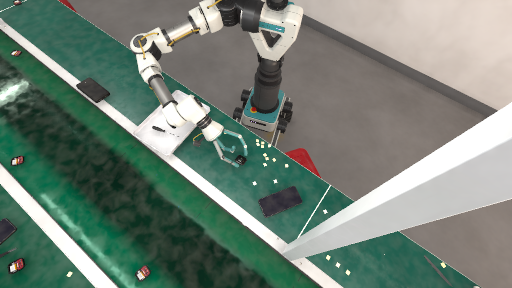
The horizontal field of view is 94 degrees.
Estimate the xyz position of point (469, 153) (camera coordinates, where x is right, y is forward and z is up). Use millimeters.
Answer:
(148, 167, -7)

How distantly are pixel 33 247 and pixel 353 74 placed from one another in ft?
8.345

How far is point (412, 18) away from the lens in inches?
80.81

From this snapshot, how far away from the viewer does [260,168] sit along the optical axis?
39.97 inches

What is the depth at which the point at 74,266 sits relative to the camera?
80.1 cm

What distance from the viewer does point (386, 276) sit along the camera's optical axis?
2.785 ft

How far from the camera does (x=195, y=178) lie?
974 millimetres

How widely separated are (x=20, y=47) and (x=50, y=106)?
1.552ft

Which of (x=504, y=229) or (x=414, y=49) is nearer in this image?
(x=504, y=229)

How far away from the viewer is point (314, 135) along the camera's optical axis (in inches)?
78.90

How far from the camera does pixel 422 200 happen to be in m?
0.220

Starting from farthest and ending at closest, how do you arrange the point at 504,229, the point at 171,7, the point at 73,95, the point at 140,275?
the point at 171,7 > the point at 504,229 > the point at 73,95 > the point at 140,275

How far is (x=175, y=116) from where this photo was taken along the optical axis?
34.54 inches

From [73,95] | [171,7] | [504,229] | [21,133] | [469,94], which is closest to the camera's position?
[21,133]

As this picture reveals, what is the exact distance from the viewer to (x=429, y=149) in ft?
6.604

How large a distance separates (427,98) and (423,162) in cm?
257.1

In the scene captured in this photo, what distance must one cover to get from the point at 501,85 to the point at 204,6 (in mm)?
2469

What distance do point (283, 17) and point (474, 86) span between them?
2156 millimetres

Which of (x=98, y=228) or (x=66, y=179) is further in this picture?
(x=66, y=179)

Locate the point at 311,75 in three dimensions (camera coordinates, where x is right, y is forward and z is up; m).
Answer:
(0.538, 2.334, 0.664)

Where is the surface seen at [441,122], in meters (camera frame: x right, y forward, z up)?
(1.664, 2.160, 0.193)

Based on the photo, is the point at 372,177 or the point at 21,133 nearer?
the point at 21,133

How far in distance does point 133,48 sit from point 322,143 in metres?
1.494
